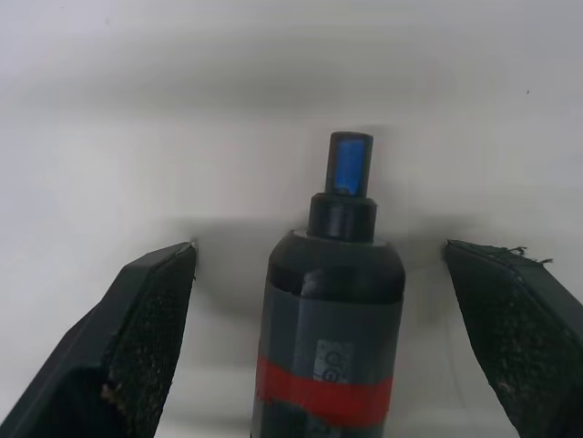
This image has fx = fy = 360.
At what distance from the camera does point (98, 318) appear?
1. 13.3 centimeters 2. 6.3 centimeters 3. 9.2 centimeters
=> 2
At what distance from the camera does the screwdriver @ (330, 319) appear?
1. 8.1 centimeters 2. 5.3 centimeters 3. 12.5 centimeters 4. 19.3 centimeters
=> 1
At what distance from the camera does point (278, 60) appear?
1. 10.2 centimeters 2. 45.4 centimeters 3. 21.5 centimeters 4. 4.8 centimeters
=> 1
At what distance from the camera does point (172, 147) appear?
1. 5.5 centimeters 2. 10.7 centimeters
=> 2
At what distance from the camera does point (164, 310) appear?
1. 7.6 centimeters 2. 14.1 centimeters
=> 1
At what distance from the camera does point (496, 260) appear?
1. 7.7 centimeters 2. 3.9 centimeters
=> 1
